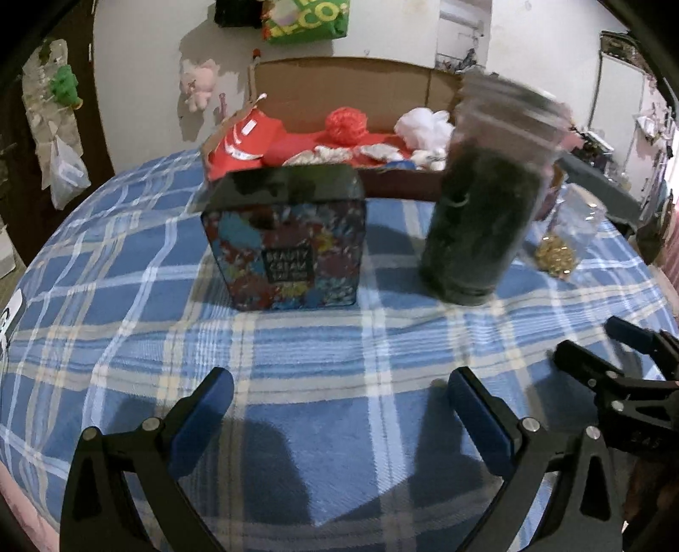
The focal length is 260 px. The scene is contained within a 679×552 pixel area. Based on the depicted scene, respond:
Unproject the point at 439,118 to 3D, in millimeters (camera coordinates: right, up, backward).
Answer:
(146, 260, -299)

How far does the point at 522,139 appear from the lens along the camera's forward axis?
7.3 centimetres

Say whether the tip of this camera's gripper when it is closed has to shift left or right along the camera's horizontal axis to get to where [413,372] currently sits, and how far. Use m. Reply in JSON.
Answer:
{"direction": "right", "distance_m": 0.035}

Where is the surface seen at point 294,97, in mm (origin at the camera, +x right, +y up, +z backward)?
(-73, 312, -320)

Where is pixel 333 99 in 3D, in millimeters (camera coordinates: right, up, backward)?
(-11, 312, -331)

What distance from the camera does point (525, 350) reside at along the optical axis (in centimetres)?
12.5

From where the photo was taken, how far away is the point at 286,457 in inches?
3.53

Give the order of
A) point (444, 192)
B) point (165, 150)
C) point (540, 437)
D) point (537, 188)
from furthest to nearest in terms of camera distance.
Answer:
point (165, 150) → point (444, 192) → point (537, 188) → point (540, 437)

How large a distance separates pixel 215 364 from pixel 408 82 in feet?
1.52

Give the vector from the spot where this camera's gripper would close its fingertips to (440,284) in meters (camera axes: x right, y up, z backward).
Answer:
(0.060, 0.041, -0.018)

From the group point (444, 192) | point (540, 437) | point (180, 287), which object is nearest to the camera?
point (540, 437)

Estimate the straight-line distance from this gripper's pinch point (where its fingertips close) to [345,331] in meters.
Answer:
0.02

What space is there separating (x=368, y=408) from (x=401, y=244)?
118 mm

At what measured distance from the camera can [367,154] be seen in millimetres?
258

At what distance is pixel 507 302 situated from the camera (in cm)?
14.9

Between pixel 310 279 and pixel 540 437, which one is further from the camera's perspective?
pixel 310 279

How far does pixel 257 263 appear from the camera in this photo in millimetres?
114

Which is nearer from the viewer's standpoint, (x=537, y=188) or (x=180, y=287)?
(x=537, y=188)

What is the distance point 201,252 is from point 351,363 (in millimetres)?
131

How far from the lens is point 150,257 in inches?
6.46

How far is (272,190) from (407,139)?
1.004ft

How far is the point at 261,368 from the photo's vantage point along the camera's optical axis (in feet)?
0.38

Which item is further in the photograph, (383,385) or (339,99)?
(339,99)

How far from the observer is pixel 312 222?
0.332ft

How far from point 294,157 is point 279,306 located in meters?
0.15

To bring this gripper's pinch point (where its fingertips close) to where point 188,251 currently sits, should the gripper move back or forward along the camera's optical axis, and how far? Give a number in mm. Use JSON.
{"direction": "forward", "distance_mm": 37}

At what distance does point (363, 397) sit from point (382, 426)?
1.6 centimetres
